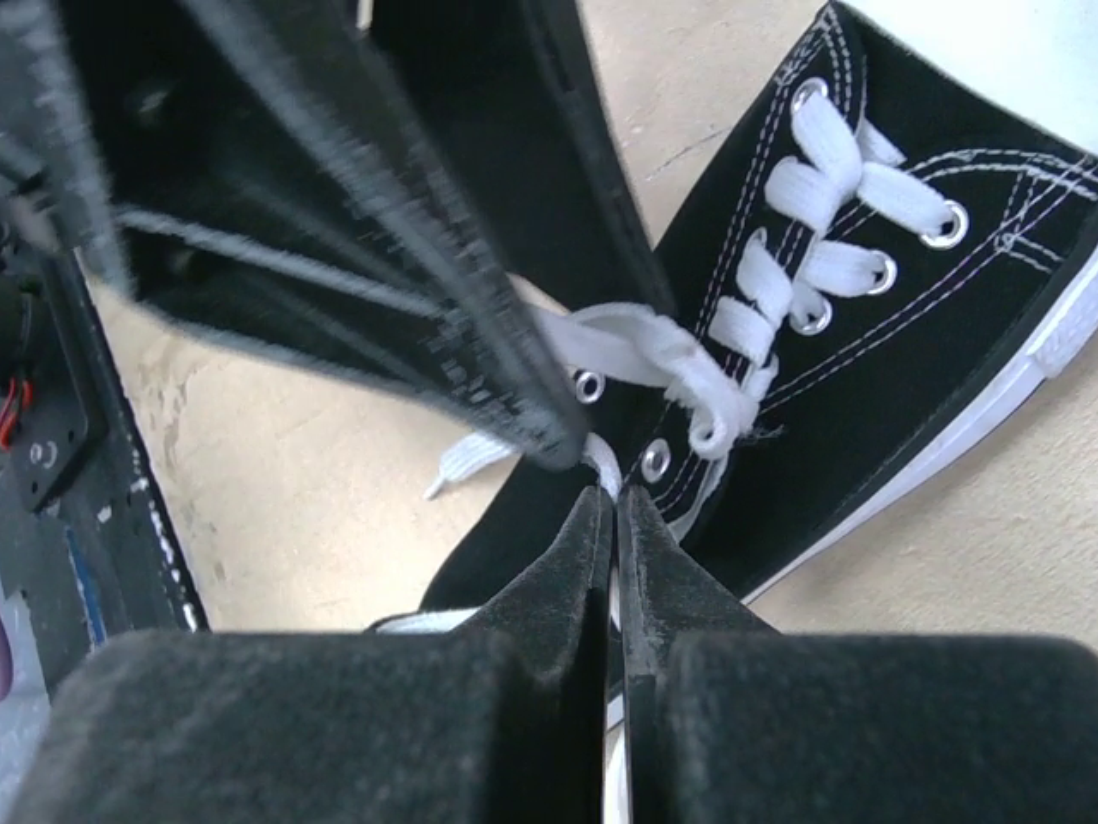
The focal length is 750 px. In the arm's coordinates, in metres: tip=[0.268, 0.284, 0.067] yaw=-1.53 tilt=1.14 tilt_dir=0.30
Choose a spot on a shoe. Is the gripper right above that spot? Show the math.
Shoe: at (910, 241)
Spot straight below the gripper: (726, 514)
Error right in the image ~ 0.056 m
Error up in the image ~ 0.053 m
Image right, in the arm's axes = (cos(yaw), sin(yaw)) = (cos(-1.53), sin(-1.53)) = (0.041, -0.999)
Image up, in the arm's axes = (-sin(yaw), cos(yaw)) = (0.999, 0.041)
Move = error right * image right + error up * image up = 0.056 * (0.041, -0.999) + 0.053 * (0.999, 0.041) = (0.055, -0.054) m
Target = tip + move = (0.268, 0.284) + (0.055, -0.054) = (0.323, 0.230) m
Length of the move = sqrt(0.055**2 + (-0.054)**2) = 0.077 m
Lined up (within 0.02 m)? 0.077 >= 0.02, so no
